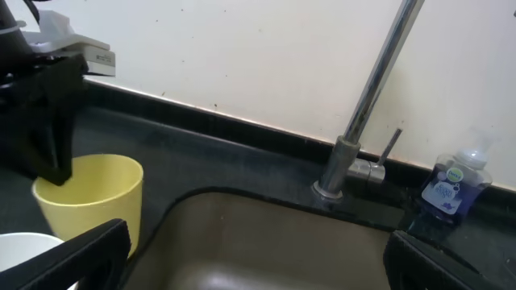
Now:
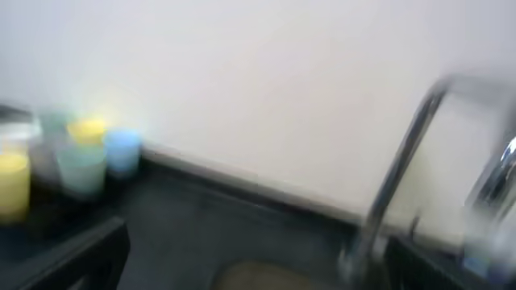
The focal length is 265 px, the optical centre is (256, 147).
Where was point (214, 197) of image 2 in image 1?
[169, 133]
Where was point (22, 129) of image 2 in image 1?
out of view
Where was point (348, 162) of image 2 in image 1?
[319, 88]
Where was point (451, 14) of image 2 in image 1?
out of view
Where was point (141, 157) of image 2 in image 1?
hidden
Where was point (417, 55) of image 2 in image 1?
out of view
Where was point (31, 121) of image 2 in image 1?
out of view
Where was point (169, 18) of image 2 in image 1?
out of view
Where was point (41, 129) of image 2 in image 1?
out of view
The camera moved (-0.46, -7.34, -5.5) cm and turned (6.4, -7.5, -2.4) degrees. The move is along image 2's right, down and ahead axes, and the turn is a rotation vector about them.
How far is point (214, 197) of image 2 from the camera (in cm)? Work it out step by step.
Match in image 1: (169, 133)
Lens distortion: small
Corrected for the turn = (169, 133) rotated by (-6.4, 7.5, 2.4) degrees = (206, 160)
Disparity in y = 160 - 197 = -37 px
Pixels from centre = 160 - 147 = 13 px
Depth = (focal length * move down - pixels from centre * move ahead) / disparity = (265 * (-7.34) - 13 * (-5.5)) / (-37) = (-1945.1 - (-71.5)) / (-37) = -1873.6 / (-37) = 50.6 cm
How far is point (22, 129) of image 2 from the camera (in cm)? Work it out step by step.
Match in image 1: out of view, so can't triangulate
Depth ≈ 48.2 cm
